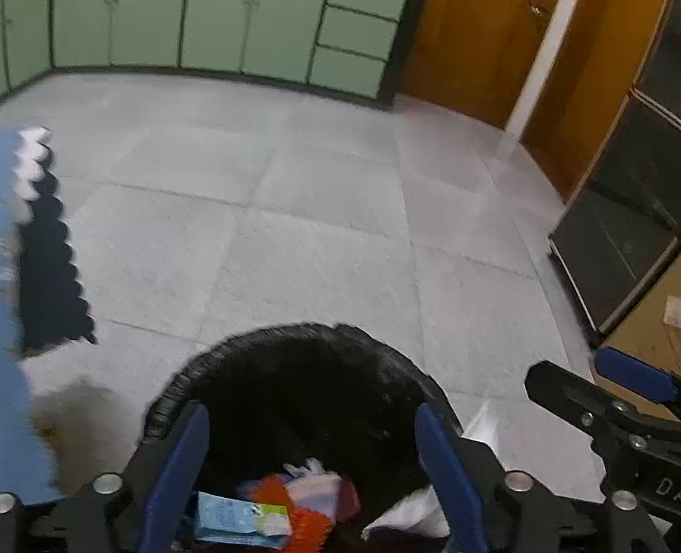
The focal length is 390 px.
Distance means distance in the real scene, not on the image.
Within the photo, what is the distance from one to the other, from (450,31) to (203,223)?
206.8 cm

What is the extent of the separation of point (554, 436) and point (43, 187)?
105.4cm

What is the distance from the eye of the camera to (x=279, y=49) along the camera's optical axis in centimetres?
173.0

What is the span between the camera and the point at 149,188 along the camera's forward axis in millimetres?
1043

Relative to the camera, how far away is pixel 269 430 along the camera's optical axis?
485 mm

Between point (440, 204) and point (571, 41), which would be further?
point (571, 41)

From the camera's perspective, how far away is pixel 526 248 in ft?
4.29

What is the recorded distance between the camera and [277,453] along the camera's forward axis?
1.671ft

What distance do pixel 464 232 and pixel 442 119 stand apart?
1.19 m

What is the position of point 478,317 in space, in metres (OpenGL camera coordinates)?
(0.361, -0.102, -0.972)

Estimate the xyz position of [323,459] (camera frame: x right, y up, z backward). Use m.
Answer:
(-0.022, -0.273, -0.537)

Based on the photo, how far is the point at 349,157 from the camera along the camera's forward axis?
143.5 cm

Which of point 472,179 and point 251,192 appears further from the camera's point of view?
point 472,179

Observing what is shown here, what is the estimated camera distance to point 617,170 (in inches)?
38.50

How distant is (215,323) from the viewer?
2.523 feet

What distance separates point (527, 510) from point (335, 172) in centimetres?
133.2

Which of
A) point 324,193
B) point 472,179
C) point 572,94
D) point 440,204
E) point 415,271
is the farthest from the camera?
point 572,94

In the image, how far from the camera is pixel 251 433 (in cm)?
46.4

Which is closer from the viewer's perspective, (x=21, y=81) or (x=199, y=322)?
(x=199, y=322)

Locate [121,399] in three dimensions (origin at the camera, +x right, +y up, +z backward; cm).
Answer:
(-39.3, -21.8, -59.4)

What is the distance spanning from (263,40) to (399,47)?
679 millimetres

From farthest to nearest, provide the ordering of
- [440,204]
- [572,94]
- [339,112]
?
[572,94] > [339,112] > [440,204]

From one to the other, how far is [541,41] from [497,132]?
756mm
